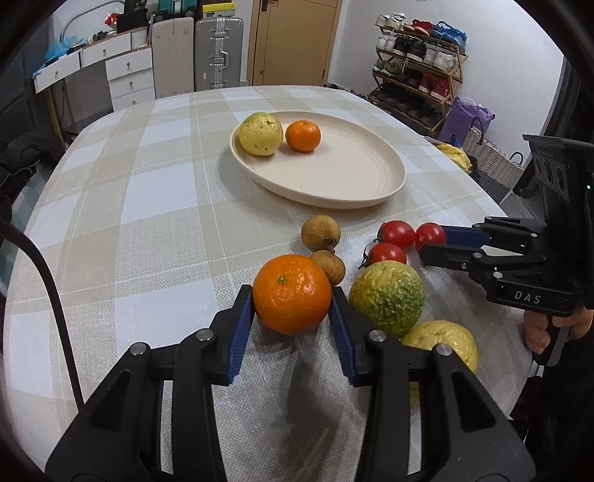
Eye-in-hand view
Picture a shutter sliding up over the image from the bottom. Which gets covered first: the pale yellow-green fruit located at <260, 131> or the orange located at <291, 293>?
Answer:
the orange
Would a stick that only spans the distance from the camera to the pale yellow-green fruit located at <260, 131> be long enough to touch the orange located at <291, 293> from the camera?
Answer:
yes
